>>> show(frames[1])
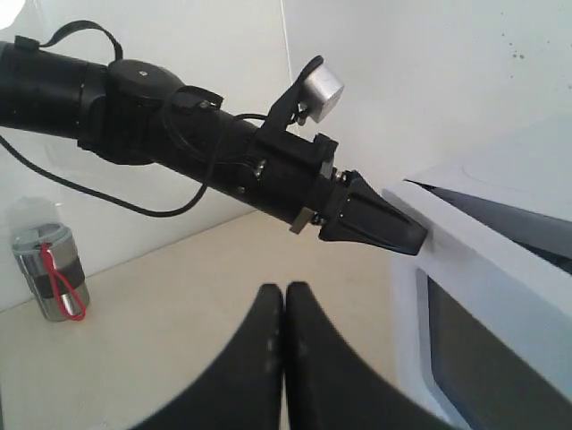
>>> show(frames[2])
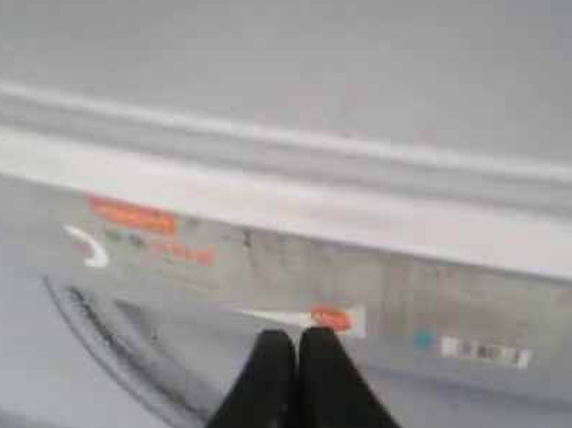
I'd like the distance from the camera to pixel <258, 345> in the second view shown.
4 inches
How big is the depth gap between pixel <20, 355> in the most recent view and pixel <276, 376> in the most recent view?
3 inches
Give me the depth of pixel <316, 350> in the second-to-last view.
3 inches
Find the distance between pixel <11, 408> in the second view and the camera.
7 inches
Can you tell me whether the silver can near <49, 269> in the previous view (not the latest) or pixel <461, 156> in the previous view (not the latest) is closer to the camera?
Pixel <461, 156> in the previous view (not the latest)
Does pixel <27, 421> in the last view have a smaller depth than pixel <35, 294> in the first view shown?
Yes
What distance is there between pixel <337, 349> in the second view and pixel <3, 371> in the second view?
4 inches
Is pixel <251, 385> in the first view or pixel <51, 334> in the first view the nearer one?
Pixel <251, 385> in the first view
